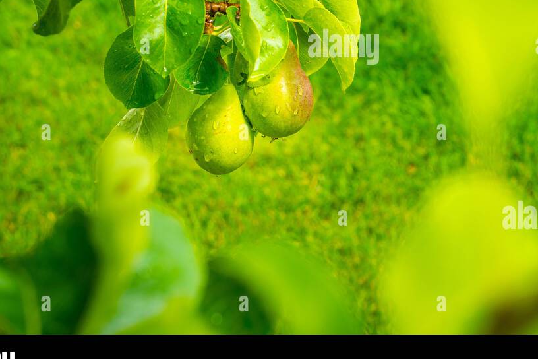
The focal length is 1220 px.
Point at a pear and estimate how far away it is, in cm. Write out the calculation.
Pixel: (220, 132)
Edges: (217, 173), (225, 82)
Apparent size = √((225 − 217)² + (173 − 82)²) = 91 px
Physical size ≈ 8.0 cm
Depth = focal length × physical size ÷ apparent size = 1220 × 8.0 ÷ 91 = 107.3 cm
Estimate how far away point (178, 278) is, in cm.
57.9
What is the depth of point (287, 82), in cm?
105.8
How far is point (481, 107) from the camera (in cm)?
56.9
